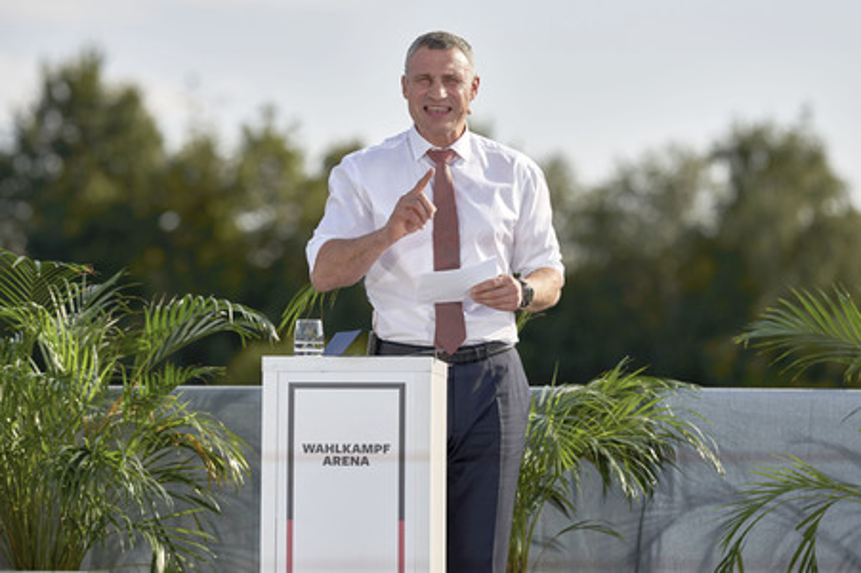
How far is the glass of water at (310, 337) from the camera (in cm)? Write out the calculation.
Endpoints: (309, 318), (309, 355)
Actual span ≈ 8.5 cm
Span in pixels = 355 - 318 = 37 px
Focal length ≈ 3220 px
Depth = focal length × actual span / span in pixels = 3220 × 8.5 / 37 = 739.7 cm
